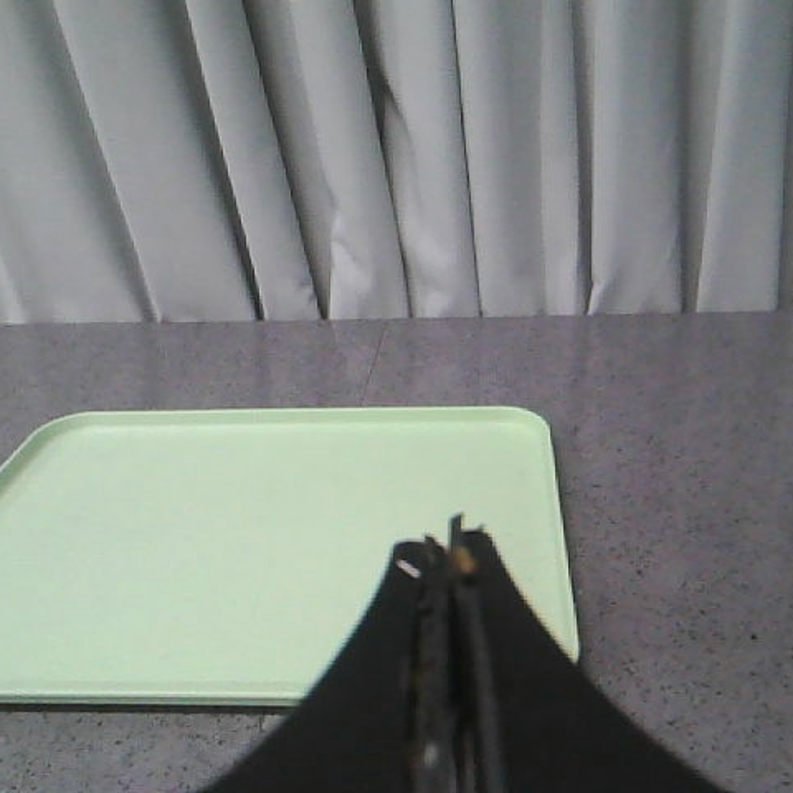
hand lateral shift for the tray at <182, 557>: 148 millimetres left
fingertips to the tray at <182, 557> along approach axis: 307 millimetres
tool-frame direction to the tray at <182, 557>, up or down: down
